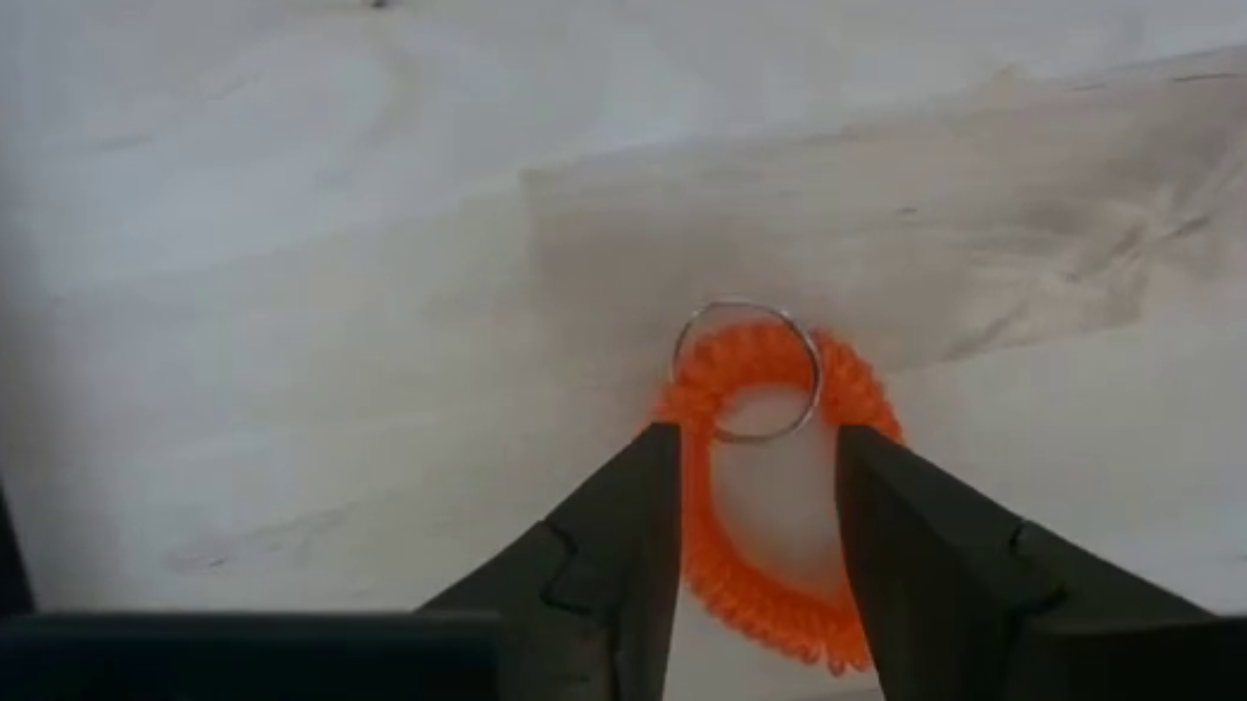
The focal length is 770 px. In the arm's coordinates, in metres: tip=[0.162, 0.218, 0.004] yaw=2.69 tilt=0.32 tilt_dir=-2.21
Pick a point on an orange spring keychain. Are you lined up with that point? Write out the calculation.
Orange spring keychain: pixel (754, 355)
Going straight down, the gripper lands at: (745, 434)
Gap right in the image ≈ 0.001 m
Gap up in the image ≈ 0.014 m
Image right, in the arm's axes = (cos(yaw), sin(yaw)) = (cos(2.69), sin(2.69)) = (-0.900, 0.436)
Image up, in the arm's axes = (-sin(yaw), cos(yaw)) = (-0.436, -0.900)
Move = gap right × image right + gap up × image up = 0.001 × (-0.900, 0.436) + 0.014 × (-0.436, -0.900) = (-0.007, -0.012) m
Target = tip + move = (0.162, 0.218) + (-0.007, -0.012) = (0.155, 0.206) m
Length of the move = √((-0.007)² + (-0.012)²) = 0.014 m
Lined up (within 0.02 m)? 0.014 < 0.02, so yes
